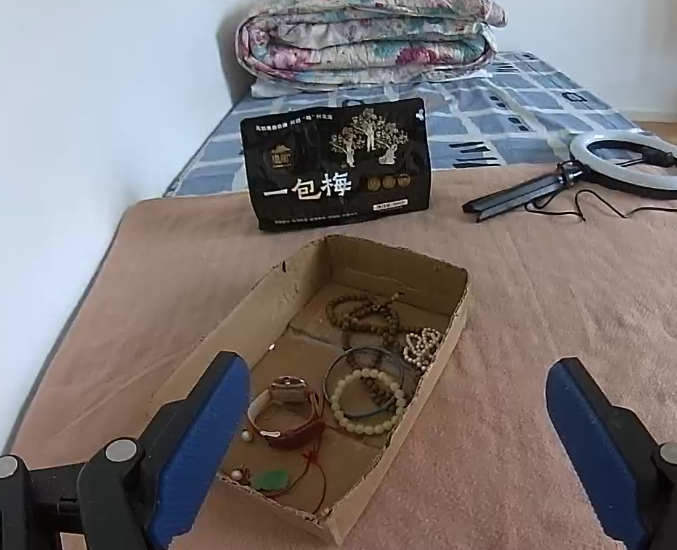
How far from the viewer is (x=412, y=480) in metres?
0.305

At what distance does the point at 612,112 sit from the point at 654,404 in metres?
0.867

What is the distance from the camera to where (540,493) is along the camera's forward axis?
0.901 feet

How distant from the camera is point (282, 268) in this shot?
0.434 meters

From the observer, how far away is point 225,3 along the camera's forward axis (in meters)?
1.097

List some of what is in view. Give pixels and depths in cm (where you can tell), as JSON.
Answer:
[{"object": "ring light", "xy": [639, 165]}, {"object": "red cord", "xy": [311, 456]}, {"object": "brown bead necklace", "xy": [367, 318]}, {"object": "pink blanket", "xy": [537, 510], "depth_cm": 26.5}, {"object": "black snack bag", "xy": [338, 165], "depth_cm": 55.5}, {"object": "white bead bracelet", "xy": [367, 401]}]

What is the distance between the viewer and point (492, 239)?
52.5 centimetres

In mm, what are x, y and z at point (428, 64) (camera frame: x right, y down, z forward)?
(240, -581, 1120)

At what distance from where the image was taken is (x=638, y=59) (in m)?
1.427

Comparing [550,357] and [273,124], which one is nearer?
[550,357]

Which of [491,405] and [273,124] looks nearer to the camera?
[491,405]

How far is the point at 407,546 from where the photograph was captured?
0.266 metres

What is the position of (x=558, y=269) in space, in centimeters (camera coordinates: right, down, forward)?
(24.6, -0.4, 46.2)

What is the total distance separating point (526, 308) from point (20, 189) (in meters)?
0.581

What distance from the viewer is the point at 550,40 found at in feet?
4.744

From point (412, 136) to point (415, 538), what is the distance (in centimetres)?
45.8

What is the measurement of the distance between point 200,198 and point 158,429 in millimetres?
635

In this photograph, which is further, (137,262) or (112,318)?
(137,262)
